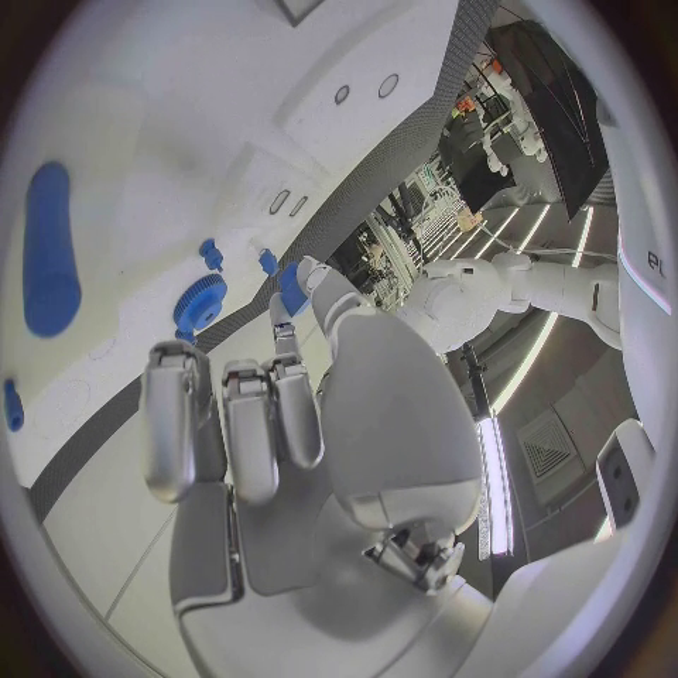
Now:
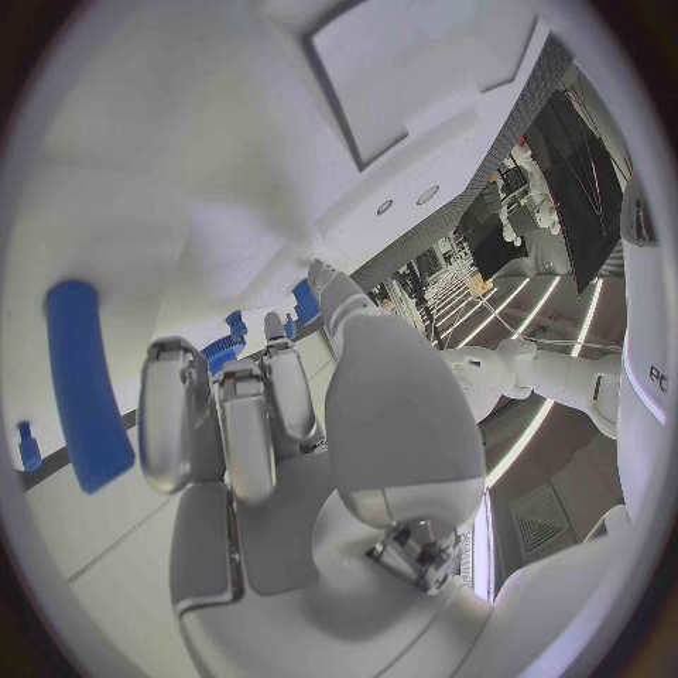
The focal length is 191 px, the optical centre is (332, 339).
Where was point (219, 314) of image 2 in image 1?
[190, 238]
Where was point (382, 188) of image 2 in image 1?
[333, 69]
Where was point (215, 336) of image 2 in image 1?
[192, 273]
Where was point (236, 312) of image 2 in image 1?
[209, 240]
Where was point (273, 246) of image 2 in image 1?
[232, 143]
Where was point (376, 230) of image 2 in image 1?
[341, 128]
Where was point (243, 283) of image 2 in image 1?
[209, 193]
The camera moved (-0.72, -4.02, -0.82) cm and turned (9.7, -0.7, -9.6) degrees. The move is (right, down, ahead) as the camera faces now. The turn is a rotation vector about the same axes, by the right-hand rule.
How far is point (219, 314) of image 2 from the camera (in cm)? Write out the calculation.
Same point in image 1: (190, 238)
Lens distortion: too large to triangulate
Depth ≈ 12.7 cm
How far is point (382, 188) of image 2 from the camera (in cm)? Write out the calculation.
Same point in image 1: (333, 69)
Lens distortion: too large to triangulate
Depth ≈ 9.4 cm
